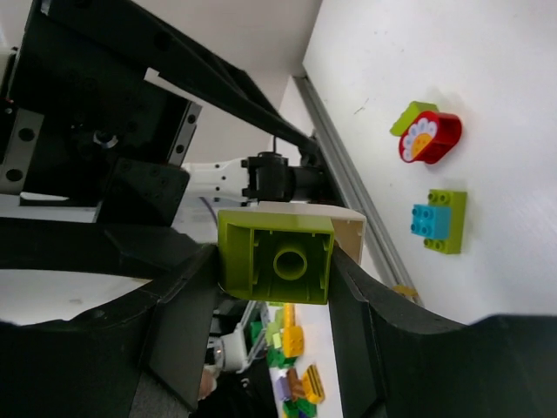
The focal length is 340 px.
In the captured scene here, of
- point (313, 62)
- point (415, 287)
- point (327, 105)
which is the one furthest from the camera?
point (313, 62)

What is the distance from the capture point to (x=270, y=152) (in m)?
0.564

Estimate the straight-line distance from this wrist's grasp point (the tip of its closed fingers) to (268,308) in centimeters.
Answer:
82.7

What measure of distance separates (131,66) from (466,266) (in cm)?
33.2

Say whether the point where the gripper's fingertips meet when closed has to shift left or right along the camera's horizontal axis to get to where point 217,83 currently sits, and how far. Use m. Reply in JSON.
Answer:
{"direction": "left", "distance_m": 0.025}

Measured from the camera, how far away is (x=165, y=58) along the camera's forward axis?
0.479ft

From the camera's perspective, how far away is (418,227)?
1.128ft

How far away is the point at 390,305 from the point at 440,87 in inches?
14.00

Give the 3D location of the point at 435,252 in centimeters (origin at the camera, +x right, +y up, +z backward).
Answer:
(16.4, -5.1, -37.4)

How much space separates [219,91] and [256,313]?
970 millimetres

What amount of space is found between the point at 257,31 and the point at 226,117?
216 mm

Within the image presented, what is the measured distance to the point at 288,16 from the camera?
0.668m

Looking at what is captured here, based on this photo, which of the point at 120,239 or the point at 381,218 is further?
the point at 381,218

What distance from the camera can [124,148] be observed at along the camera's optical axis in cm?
19.1

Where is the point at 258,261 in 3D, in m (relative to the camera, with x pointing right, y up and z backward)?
(-0.011, -0.022, -0.135)

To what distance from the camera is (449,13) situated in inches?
14.05

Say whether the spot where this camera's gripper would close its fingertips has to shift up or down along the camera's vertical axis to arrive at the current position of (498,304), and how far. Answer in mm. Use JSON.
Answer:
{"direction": "down", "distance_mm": 69}

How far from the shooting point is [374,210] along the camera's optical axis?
0.485 m

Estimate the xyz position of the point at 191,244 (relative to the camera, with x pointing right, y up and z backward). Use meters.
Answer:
(-0.057, -0.023, -0.205)

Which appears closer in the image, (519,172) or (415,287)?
(519,172)

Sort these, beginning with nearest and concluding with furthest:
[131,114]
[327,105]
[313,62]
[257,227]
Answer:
[257,227] → [131,114] → [327,105] → [313,62]

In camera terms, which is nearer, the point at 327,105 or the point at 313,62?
the point at 327,105

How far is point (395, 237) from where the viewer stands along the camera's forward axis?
44.0cm

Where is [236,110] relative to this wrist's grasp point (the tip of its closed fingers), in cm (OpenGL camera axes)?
(-1.7, 6.3, -0.5)

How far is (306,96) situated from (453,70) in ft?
1.276

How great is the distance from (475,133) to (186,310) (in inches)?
12.96

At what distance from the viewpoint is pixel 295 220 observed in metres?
0.134
